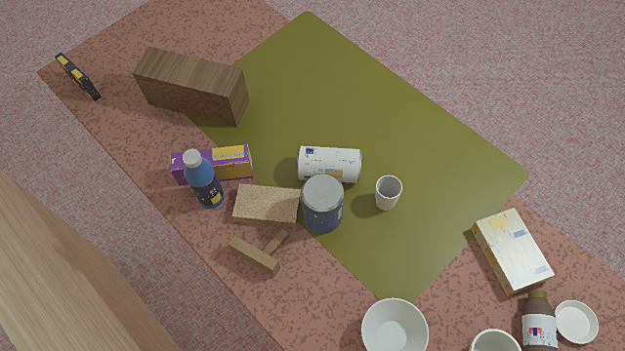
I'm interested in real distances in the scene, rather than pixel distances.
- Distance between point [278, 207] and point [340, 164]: 14.1 cm
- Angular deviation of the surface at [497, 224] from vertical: 90 deg
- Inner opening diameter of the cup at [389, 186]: 4.4 cm
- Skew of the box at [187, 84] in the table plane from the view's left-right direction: 18 deg
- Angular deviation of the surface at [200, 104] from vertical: 0 deg
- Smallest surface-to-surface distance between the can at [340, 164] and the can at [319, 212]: 2.5 cm
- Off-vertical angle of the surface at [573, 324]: 90 deg
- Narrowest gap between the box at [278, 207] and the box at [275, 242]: 1.0 cm
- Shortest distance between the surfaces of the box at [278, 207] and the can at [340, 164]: 2.1 cm
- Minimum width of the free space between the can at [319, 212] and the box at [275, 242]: 3.8 cm
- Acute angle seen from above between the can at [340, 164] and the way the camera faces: 82 deg
